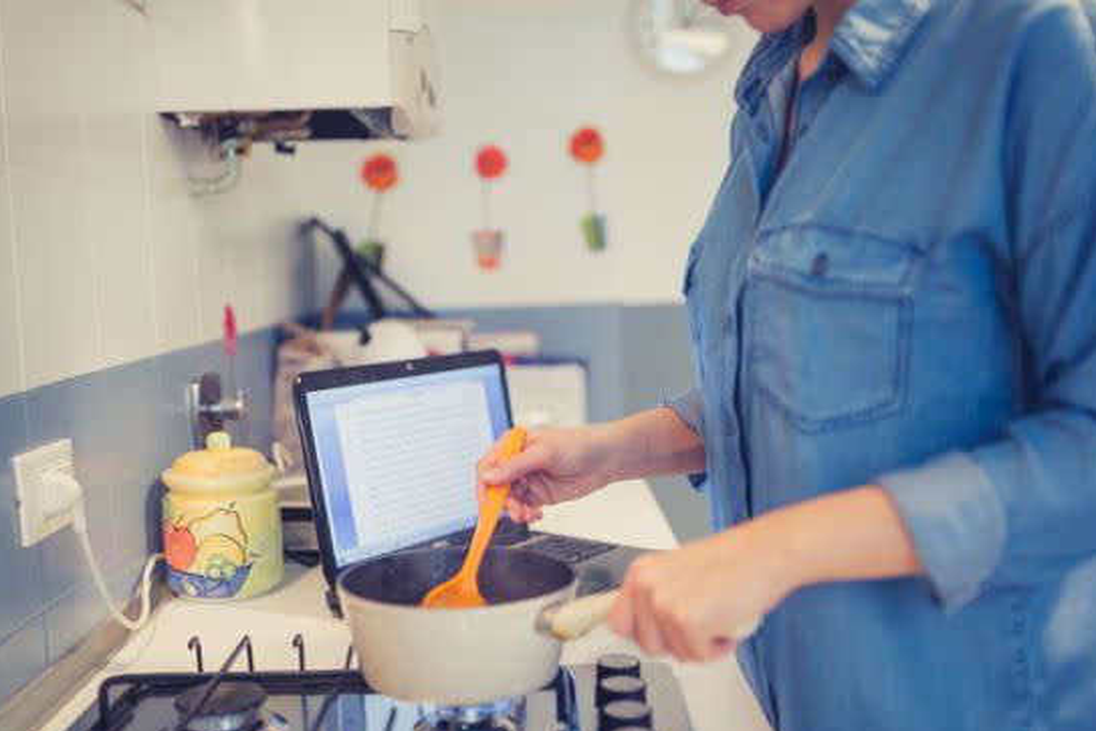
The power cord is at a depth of six feet.
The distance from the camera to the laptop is seven feet.
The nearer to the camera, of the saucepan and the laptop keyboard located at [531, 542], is the saucepan.
